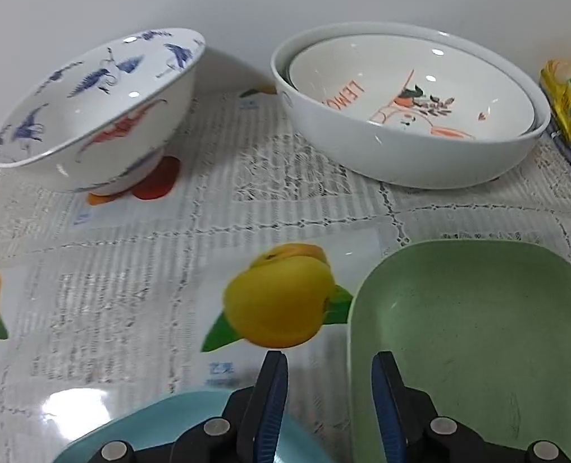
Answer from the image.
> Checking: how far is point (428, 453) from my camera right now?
0.06 meters.
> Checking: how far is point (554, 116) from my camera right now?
0.25 meters.
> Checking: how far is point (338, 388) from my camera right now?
0.15 meters.
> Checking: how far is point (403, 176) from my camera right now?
0.19 meters.
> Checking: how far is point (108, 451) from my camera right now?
0.06 meters.
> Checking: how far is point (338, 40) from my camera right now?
0.26 meters.
